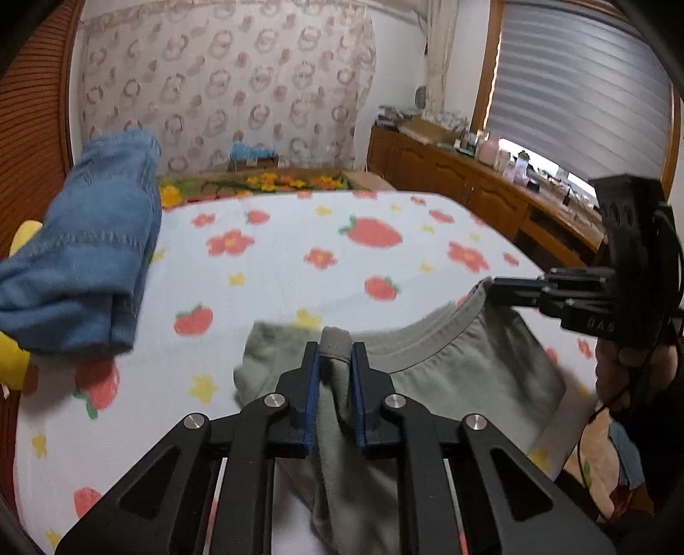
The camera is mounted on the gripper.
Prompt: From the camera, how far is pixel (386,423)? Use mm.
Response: 69

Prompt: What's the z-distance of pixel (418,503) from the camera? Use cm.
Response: 4.0

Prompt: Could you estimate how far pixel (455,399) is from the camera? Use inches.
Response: 5.6

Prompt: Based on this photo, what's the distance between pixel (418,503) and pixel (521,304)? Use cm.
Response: 17.0

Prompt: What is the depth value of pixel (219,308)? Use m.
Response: 0.194

